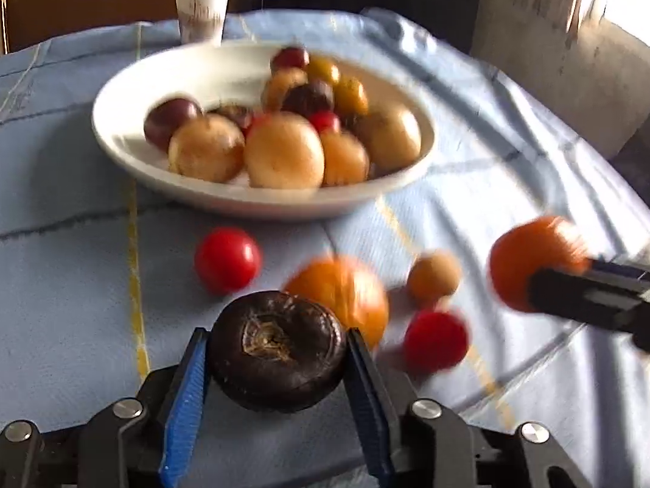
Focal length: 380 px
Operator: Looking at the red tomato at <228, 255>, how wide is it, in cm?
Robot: 3.0 cm.
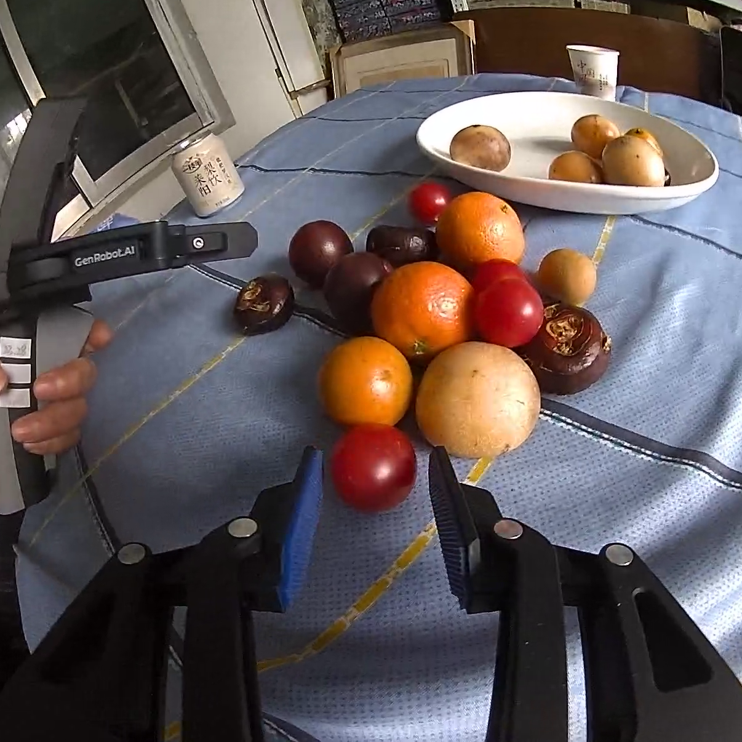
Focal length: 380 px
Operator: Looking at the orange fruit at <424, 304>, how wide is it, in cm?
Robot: 4.1 cm.
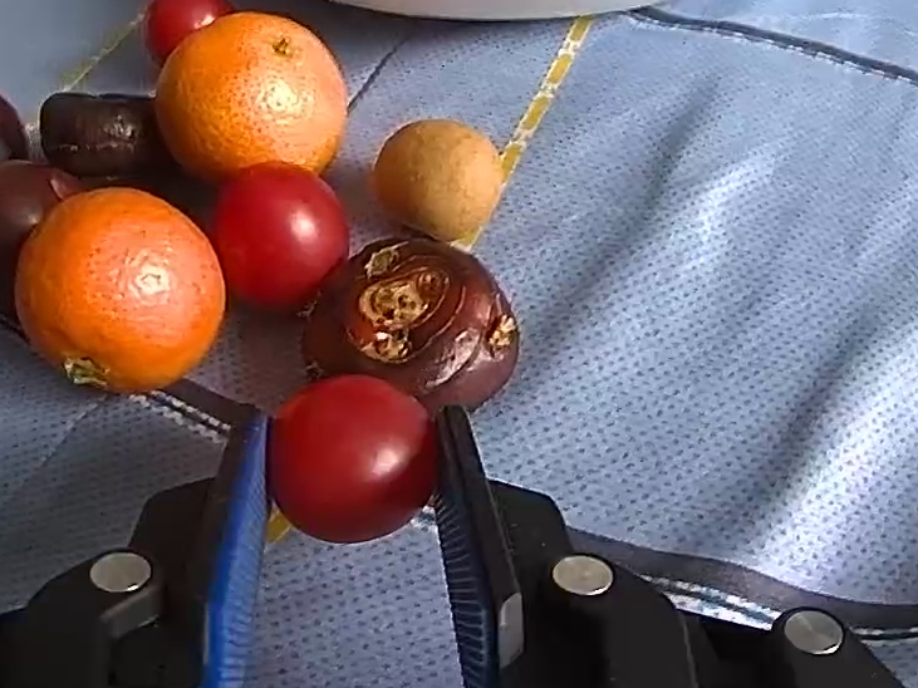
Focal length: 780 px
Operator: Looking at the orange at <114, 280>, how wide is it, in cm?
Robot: 4.3 cm.
